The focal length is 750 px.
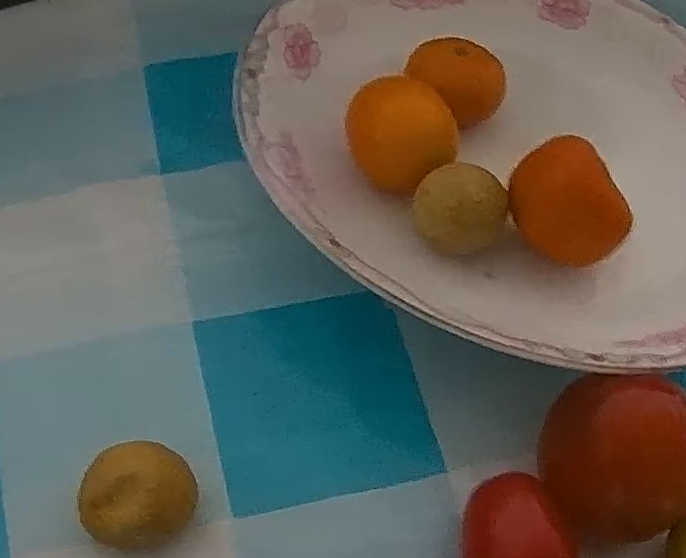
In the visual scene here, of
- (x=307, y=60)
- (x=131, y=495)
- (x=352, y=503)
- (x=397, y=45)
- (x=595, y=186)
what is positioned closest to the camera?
(x=131, y=495)

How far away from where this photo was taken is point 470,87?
232mm

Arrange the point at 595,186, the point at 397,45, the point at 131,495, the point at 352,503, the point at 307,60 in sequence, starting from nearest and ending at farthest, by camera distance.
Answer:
the point at 131,495 < the point at 352,503 < the point at 595,186 < the point at 307,60 < the point at 397,45

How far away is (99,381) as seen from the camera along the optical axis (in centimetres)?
18.9

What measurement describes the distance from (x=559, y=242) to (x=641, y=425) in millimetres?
60

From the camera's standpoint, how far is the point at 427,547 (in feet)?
0.565

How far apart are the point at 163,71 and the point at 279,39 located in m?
0.054

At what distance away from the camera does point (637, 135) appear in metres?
0.254

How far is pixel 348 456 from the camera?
184mm

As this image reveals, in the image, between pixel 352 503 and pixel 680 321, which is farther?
pixel 680 321

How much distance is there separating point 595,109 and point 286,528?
0.184 meters

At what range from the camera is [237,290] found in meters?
0.210

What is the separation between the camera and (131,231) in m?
0.219

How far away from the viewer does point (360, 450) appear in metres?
0.185

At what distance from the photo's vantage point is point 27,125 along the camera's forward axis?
24.3cm

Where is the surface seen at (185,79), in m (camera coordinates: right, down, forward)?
(-0.055, -0.073, 0.261)

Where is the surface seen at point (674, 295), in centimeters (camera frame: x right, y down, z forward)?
(9.9, 0.1, 21.1)

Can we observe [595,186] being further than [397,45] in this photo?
No

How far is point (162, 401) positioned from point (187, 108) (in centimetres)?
11.2

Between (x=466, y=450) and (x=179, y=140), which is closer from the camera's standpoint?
(x=466, y=450)

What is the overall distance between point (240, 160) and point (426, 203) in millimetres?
69

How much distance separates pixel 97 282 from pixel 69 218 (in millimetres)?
28

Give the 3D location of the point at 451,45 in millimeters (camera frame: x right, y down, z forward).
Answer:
(35, -77, 234)
